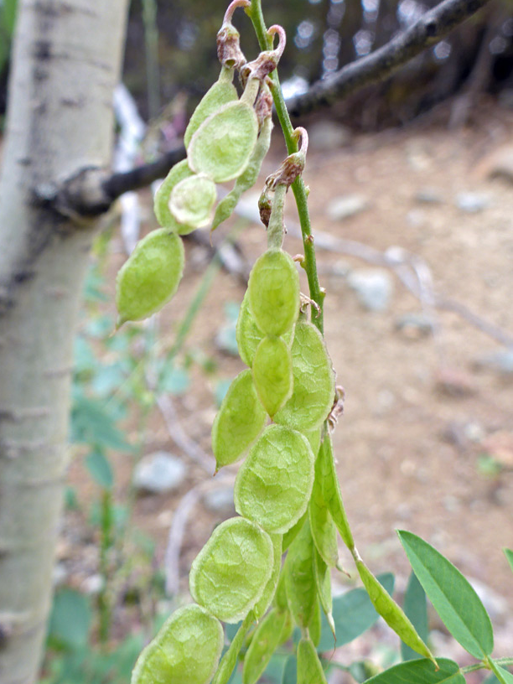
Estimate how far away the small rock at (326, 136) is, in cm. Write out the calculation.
Opposite edges: (308, 136), (351, 136)
Real span ≈ 6.0 cm
Apparent span = 351 − 308 = 43 px
Focal length ≈ 640 px
Distance from the camera = focal length × real span / apparent span = 640 × 6.0 / 43 = 89.3 cm
